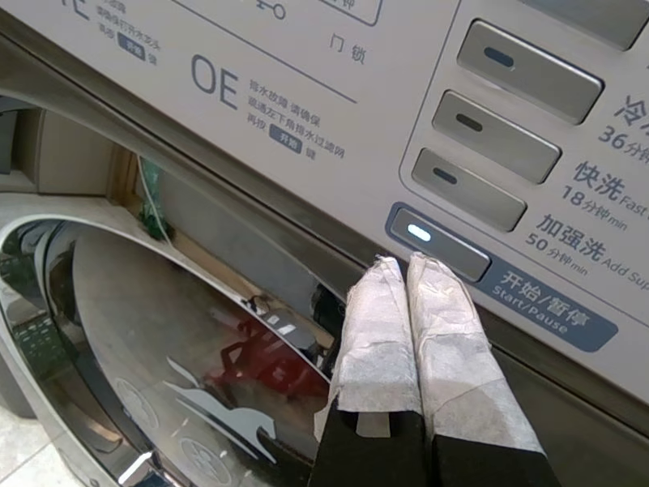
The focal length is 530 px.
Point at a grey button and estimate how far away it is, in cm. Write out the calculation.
Position in the image: (498, 55)
Edges: (465, 38), (592, 105)
Apparent size = √((592 − 465)² + (105 − 38)²) = 144 px
Physical size ≈ 2.9 cm
Depth = focal length × physical size / apparent size = 530 × 2.9 / 144 = 10.7 cm
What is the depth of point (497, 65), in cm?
10.8
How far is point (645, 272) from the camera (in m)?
0.122
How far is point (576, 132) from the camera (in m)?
0.109
